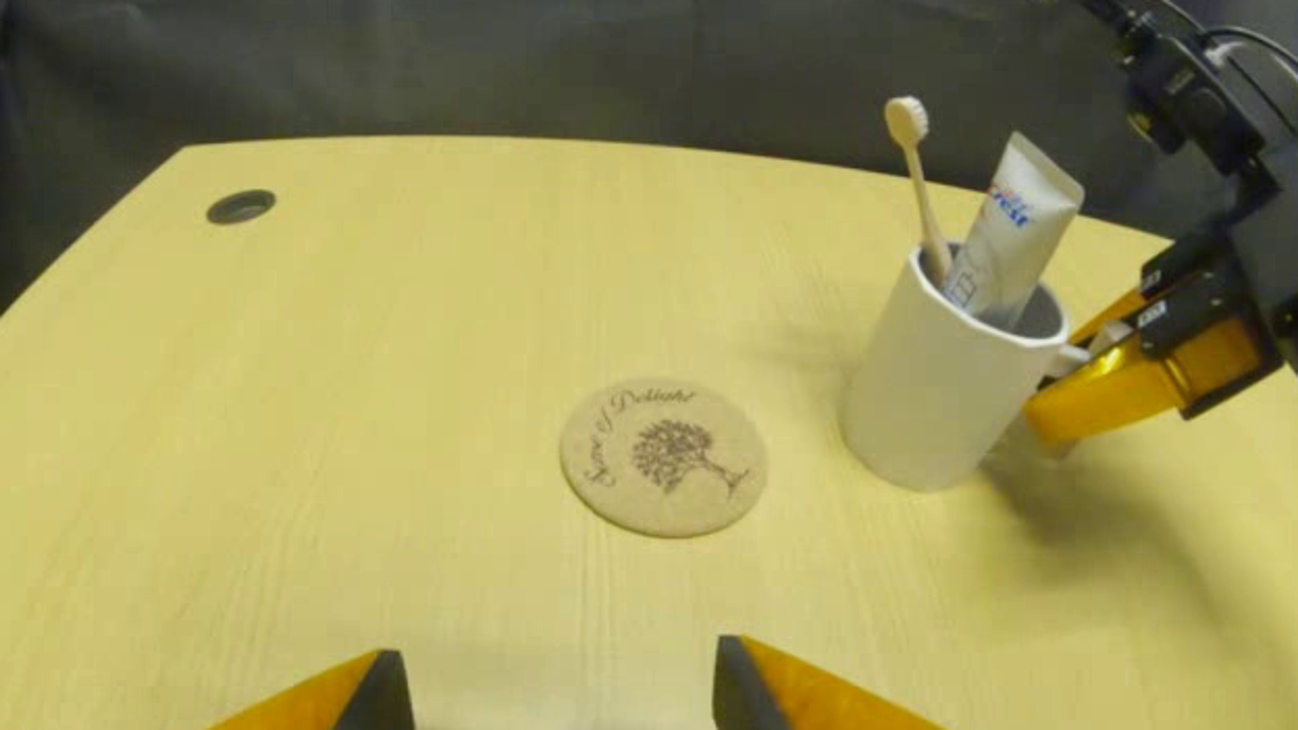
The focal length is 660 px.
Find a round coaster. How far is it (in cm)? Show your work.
Pixel: (656, 439)
Edges: (562, 457), (766, 457)
Size in the image = 766 - 562 = 204 px
Actual size: about 9.6 cm
Distance = focal length * actual size / size in the image = 660 * 9.6 / 204 = 31.1 cm
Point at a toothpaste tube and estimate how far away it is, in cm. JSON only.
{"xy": [1026, 211], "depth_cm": 18.5}
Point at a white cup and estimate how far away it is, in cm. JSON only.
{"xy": [943, 383], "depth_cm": 24.4}
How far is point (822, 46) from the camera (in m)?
0.528
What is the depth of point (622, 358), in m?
0.354
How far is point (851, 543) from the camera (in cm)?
26.9
